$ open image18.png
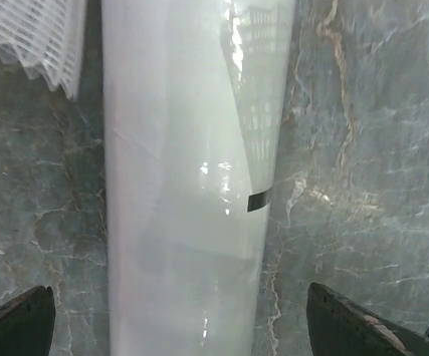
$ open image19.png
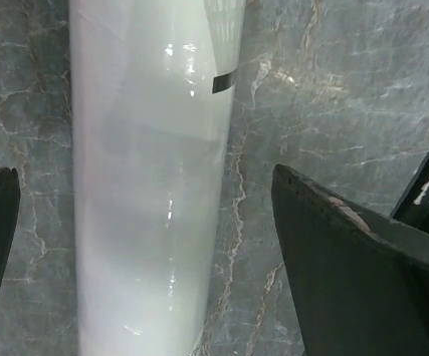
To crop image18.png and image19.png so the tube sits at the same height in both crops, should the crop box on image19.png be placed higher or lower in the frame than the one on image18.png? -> higher
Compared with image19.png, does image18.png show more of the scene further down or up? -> up
